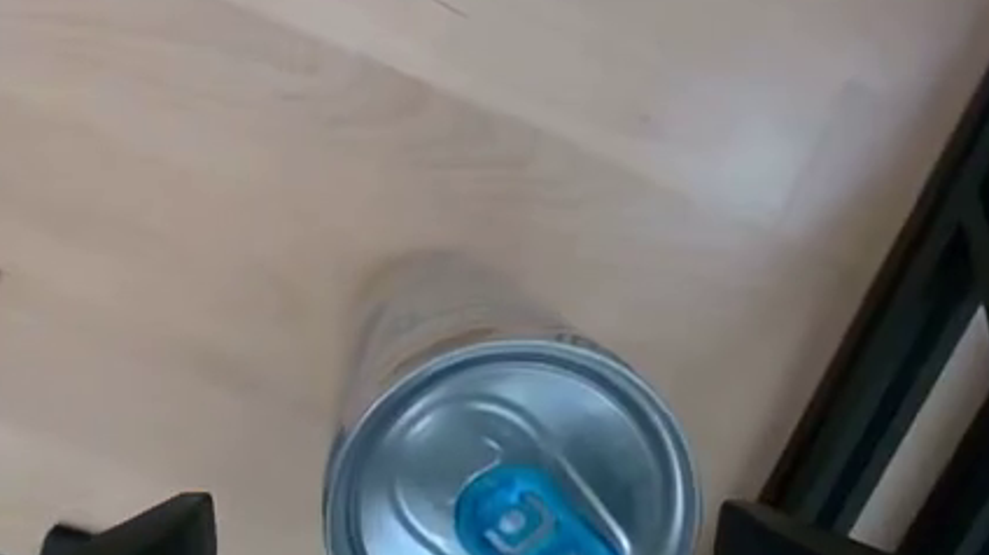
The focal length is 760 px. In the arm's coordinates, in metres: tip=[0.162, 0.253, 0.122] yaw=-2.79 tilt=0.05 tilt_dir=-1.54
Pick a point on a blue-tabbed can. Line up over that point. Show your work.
Blue-tabbed can: pixel (511, 514)
Spot straight below the gripper: (469, 515)
Gap right in the image ≈ 0.005 m
Gap up in the image ≈ 0.002 m
Image right, in the arm's axes = (cos(yaw), sin(yaw)) = (cos(-2.79), sin(-2.79)) = (-0.939, -0.344)
Image up, in the arm's axes = (-sin(yaw), cos(yaw)) = (0.344, -0.939)
Move = gap right * image right + gap up * image up = 0.005 * (-0.939, -0.344) + 0.002 * (0.344, -0.939) = (-0.004, -0.004) m
Target = tip + move = (0.162, 0.253) + (-0.004, -0.004) = (0.158, 0.249) m
Length of the move = sqrt((-0.004)^2 + (-0.004)^2) = 0.006 m
Lined up to begin with (within 0.02 m)? 0.006 < 0.02, so yes
